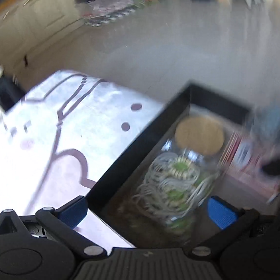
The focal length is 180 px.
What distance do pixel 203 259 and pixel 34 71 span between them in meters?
1.164

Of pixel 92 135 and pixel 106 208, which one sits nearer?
pixel 106 208

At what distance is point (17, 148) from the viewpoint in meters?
0.310

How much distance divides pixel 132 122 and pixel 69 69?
26.41 inches

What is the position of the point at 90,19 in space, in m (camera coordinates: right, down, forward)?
(-0.351, -0.852, 1.050)

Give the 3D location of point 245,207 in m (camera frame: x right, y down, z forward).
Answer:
(0.127, 0.078, 0.183)

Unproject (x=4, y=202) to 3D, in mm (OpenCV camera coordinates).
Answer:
(-244, 105, 247)

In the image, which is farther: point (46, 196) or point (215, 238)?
point (46, 196)

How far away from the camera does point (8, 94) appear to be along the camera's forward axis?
14.70 inches

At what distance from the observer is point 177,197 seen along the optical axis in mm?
183

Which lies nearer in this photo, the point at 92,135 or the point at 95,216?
the point at 95,216

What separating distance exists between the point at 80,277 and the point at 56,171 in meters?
0.245

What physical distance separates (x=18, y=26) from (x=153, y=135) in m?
1.241

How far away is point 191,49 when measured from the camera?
699 mm

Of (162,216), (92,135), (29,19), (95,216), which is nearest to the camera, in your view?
(162,216)

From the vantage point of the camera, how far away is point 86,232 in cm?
20.0

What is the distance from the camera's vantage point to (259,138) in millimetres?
132

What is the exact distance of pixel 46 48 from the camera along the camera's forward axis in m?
1.062

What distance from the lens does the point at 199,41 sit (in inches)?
28.94

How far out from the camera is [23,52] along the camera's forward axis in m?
0.946

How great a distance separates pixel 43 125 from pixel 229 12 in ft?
4.612

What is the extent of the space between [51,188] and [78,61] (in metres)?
0.746

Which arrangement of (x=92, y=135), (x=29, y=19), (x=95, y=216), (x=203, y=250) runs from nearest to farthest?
(x=203, y=250)
(x=95, y=216)
(x=92, y=135)
(x=29, y=19)
